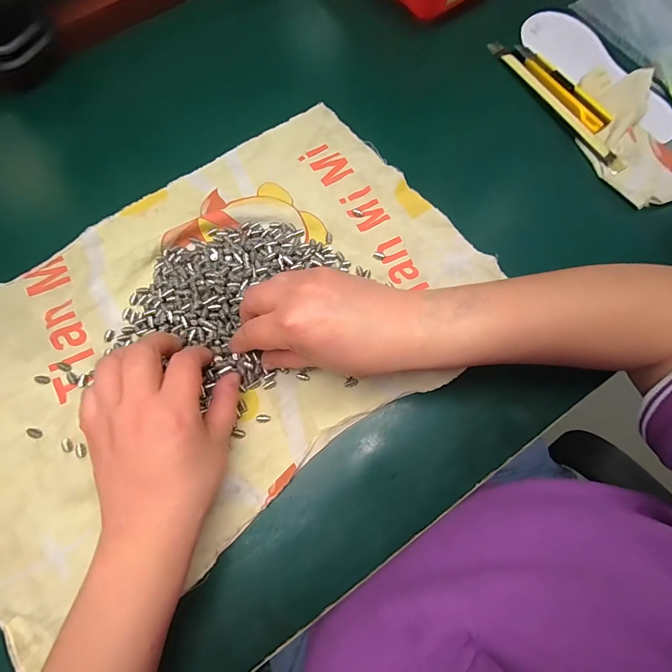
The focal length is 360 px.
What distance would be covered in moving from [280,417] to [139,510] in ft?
0.36

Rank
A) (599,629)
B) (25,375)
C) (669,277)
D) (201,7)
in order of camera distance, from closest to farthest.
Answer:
(599,629), (669,277), (25,375), (201,7)

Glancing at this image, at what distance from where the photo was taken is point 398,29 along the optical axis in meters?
0.45

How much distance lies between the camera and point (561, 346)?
22.5cm

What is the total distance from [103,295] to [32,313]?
0.06 metres

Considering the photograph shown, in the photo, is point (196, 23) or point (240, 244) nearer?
point (240, 244)

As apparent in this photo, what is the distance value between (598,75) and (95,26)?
54.8cm

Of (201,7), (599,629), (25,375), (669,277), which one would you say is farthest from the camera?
(201,7)

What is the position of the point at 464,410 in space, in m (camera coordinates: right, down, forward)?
(0.103, 0.060, 0.286)

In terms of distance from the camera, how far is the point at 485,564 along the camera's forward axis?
21.9 cm

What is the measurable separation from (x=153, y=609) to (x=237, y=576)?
67mm

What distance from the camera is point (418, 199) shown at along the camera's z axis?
33.6cm

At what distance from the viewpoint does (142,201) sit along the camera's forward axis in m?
0.33

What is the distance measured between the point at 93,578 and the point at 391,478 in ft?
0.62

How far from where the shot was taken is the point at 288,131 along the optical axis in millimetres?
362

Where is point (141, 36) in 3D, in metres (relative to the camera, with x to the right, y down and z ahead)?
(-0.228, -0.352, 0.418)

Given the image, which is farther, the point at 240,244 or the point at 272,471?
the point at 240,244

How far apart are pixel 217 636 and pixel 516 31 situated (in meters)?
0.66

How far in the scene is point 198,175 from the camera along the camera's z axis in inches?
13.46

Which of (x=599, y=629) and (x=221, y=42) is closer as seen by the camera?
(x=599, y=629)

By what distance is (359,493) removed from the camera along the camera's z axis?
0.26 metres

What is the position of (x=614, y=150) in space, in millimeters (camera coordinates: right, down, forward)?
(279, -185, 355)

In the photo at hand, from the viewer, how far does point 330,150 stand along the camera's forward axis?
35.5 centimetres
